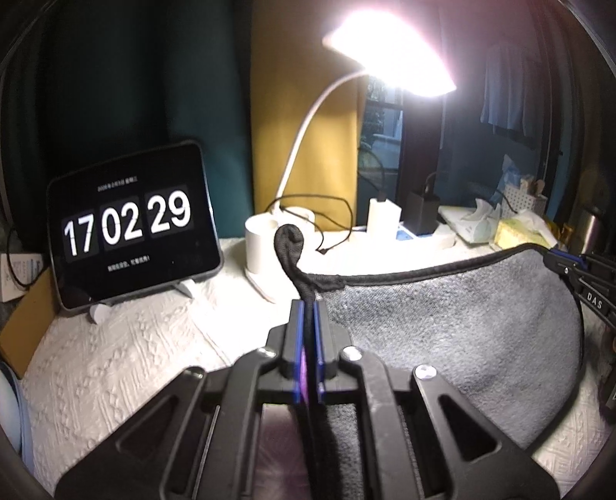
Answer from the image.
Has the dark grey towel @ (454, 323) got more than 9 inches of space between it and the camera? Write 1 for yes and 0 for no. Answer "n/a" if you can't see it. 0
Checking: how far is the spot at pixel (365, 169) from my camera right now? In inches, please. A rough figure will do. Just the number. 20
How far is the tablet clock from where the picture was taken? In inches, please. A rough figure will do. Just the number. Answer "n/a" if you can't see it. 9
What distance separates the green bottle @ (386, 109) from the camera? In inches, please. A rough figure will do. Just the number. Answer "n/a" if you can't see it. n/a
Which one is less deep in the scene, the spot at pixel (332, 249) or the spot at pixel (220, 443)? spot at pixel (220, 443)
